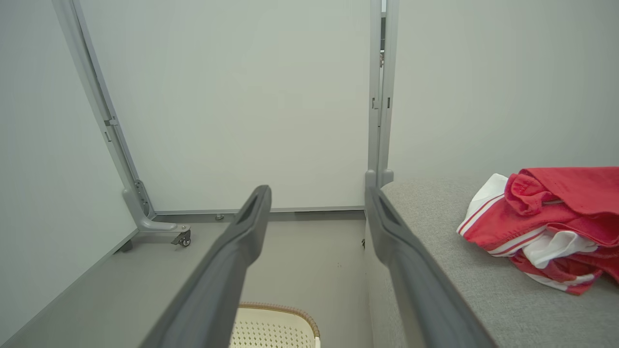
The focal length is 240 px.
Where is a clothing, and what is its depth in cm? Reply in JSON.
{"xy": [546, 227], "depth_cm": 25.4}
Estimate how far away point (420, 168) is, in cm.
88.1
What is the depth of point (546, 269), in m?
0.248
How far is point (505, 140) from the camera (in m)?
0.811
